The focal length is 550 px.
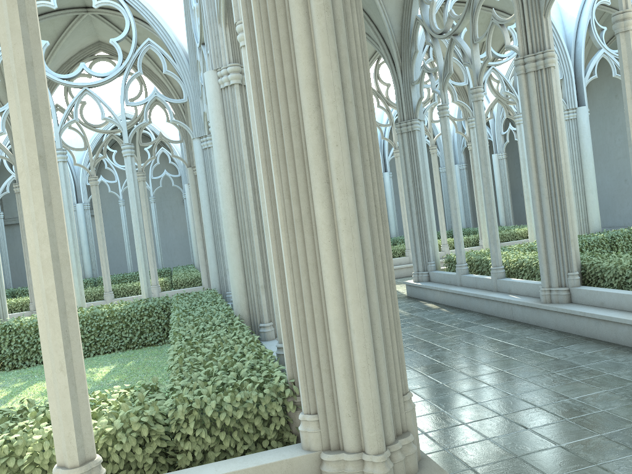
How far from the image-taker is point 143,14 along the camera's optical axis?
440 inches

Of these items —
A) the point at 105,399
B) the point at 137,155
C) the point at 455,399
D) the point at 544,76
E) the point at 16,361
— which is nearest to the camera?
the point at 105,399

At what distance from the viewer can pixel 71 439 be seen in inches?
117

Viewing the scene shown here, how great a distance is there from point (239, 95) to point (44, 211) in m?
4.23

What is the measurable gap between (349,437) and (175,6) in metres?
12.2

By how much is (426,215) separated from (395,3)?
4.70 meters

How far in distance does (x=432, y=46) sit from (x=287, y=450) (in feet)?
32.3

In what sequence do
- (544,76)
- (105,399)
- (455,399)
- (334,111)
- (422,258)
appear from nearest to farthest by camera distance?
1. (334,111)
2. (105,399)
3. (455,399)
4. (544,76)
5. (422,258)

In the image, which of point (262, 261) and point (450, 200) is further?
point (450, 200)

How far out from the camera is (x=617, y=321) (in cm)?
679

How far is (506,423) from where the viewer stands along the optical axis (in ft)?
15.9

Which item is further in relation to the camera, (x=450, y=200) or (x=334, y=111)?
(x=450, y=200)

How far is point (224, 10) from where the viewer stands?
22.1 feet

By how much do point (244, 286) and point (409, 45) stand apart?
7780mm

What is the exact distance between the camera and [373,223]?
3.39 meters

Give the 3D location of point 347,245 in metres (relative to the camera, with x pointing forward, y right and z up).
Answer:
(3.15, 0.18, -0.05)

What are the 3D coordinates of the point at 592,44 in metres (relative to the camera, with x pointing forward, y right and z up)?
(18.45, 9.31, 6.48)

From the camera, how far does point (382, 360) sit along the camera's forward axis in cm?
330

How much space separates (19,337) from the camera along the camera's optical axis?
9.79 m

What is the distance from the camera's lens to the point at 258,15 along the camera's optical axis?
3.31 meters

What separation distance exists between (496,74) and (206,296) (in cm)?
877

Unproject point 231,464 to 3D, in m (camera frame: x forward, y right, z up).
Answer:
(3.29, -0.51, -1.37)

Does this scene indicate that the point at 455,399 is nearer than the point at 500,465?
No
